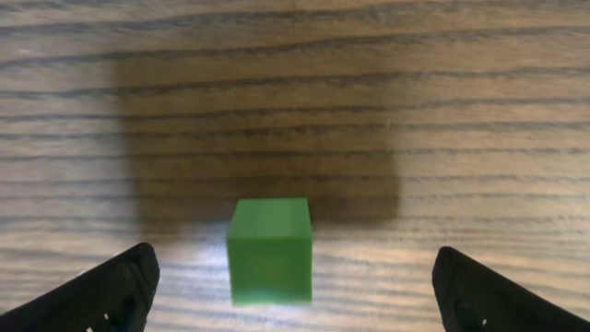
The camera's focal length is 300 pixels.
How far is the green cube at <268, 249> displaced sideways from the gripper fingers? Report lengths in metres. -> left by 0.008 m
